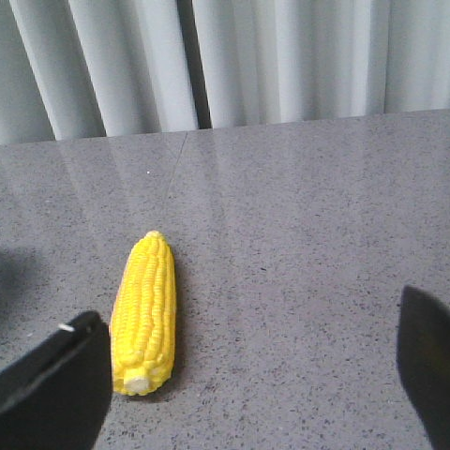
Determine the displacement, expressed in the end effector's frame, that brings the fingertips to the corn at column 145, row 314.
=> left: 0.080 metres, down: 0.119 metres, forward: 0.197 metres
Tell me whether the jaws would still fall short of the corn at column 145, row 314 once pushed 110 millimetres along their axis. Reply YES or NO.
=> YES
